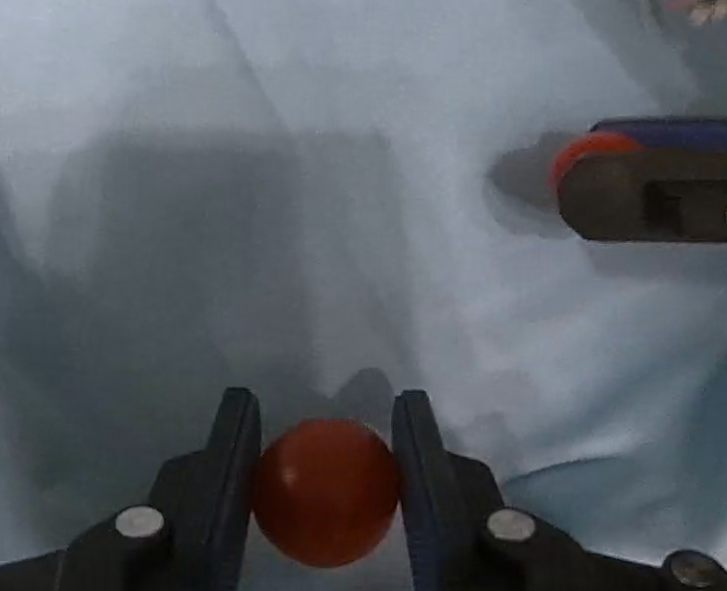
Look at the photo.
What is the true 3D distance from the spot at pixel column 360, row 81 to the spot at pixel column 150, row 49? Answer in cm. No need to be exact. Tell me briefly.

I'd say 6 cm.

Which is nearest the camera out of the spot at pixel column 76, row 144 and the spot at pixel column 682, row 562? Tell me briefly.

I'd say the spot at pixel column 682, row 562.

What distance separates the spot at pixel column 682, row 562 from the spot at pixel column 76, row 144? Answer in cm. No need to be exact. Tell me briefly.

~17 cm

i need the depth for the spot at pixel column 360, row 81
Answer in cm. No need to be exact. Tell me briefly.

About 17 cm.

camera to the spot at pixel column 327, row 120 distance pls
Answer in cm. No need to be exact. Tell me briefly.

It's 17 cm away.

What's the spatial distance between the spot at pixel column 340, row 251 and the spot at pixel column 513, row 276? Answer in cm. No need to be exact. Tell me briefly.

About 5 cm.

